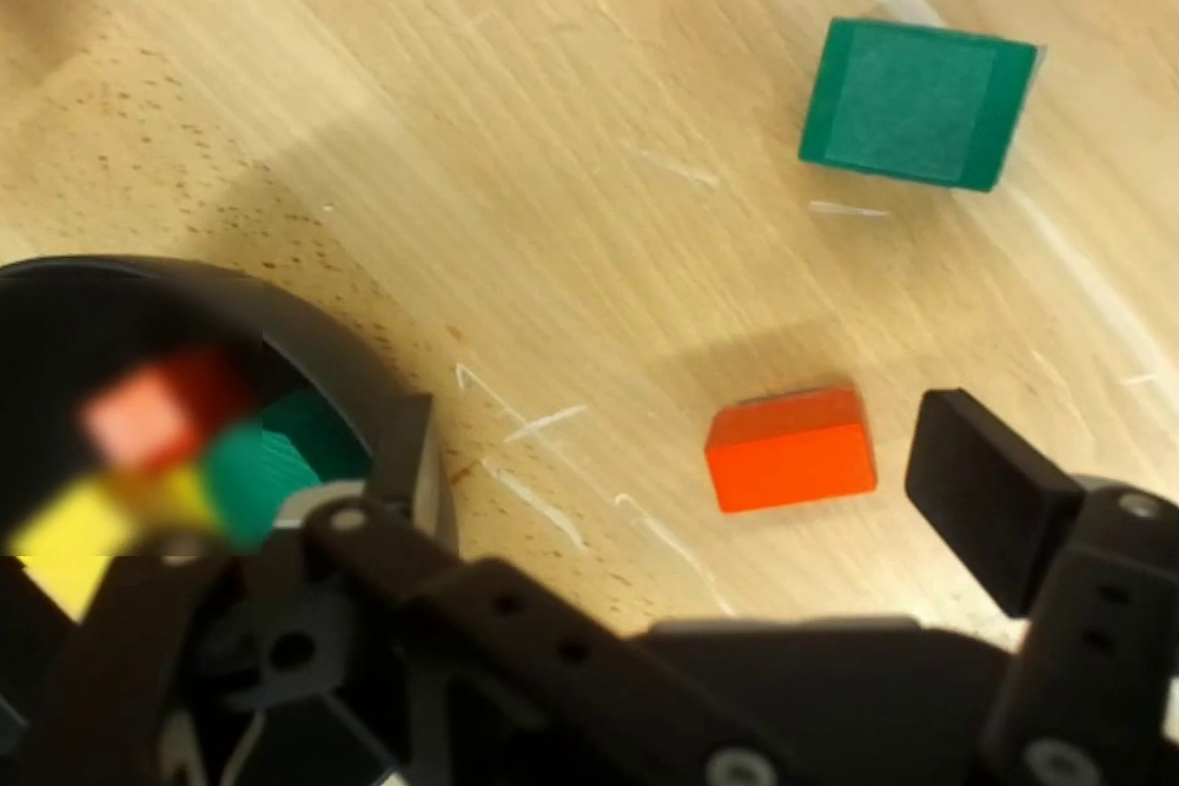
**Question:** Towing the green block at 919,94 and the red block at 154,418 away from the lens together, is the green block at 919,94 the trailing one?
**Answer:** yes

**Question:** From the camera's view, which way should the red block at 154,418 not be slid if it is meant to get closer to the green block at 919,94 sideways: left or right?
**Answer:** left

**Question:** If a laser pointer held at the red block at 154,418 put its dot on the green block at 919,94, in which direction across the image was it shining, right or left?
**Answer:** right

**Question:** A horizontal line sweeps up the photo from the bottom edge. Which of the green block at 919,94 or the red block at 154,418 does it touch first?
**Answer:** the red block

